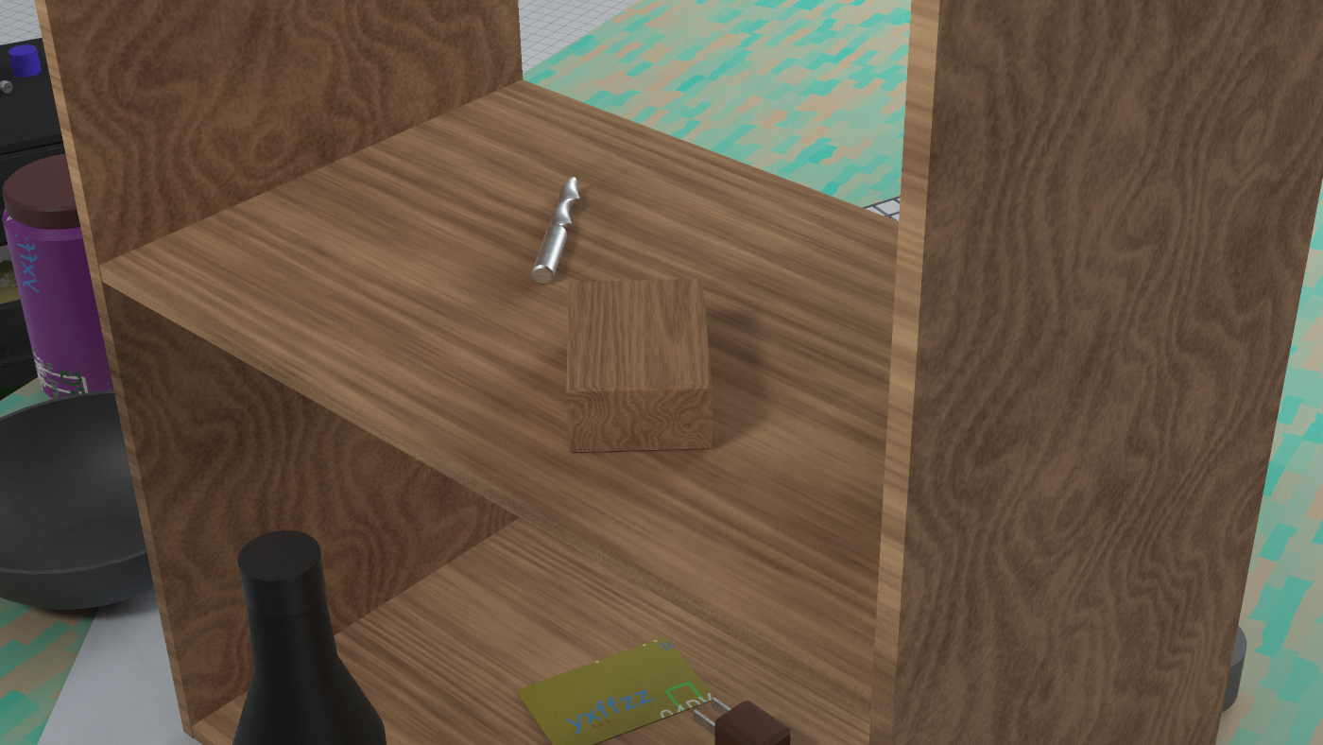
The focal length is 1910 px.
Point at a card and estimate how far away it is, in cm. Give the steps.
Position in the image: (615, 695)
Endpoints: (538, 723), (692, 668)
Size in pixels = √((692 - 538)² + (723 - 668)²) = 164 px
Physical size ≈ 8.5 cm
Distance = focal length · physical size / size in pixels = 1910 · 8.5 / 164 = 99.0 cm
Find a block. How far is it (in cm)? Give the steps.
Position in the image: (638, 367)
Endpoints: (567, 367), (709, 363)
Size in pixels = √((709 - 567)² + (367 - 363)²) = 142 px
Physical size ≈ 5.0 cm
Distance = focal length · physical size / size in pixels = 1910 · 5.0 / 142 = 67.3 cm
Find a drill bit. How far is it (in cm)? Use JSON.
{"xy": [556, 234], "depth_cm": 80.4}
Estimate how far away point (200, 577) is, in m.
0.917
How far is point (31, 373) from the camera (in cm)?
217.8
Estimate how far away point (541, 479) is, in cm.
67.2
